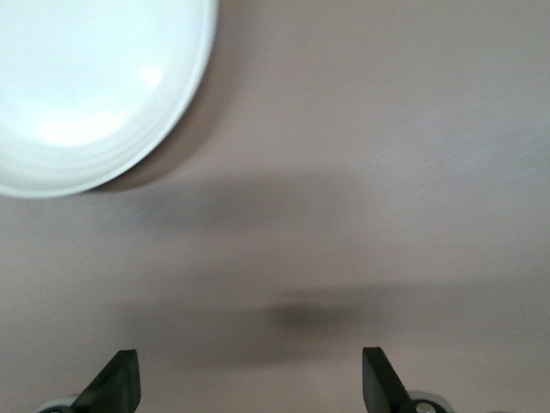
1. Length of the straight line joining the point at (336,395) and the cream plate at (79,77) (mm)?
Somewhere around 238 millimetres.
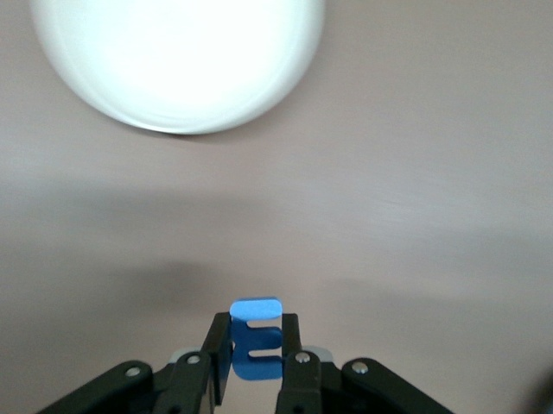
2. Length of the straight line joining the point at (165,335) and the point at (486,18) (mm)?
Somewhere around 375 millimetres.
